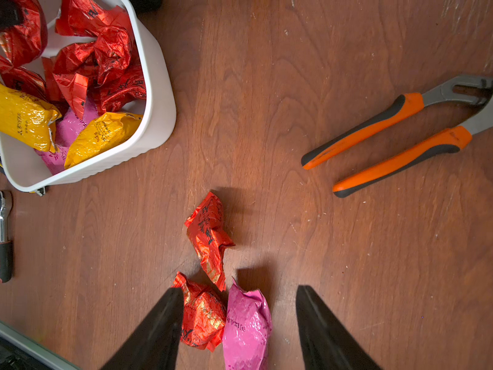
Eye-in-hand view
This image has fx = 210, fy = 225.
(1) If the robot's rightward approach in the camera view was meant to end in line with the yellow packet @ x=19, y=114, which error did it make, overshot or stopped short?
Solution: overshot
(2) If you counted objects on each side of the photo's vertical midline, which side's count, right or left, would leave out the yellow packet @ x=19, y=114?
Solution: right
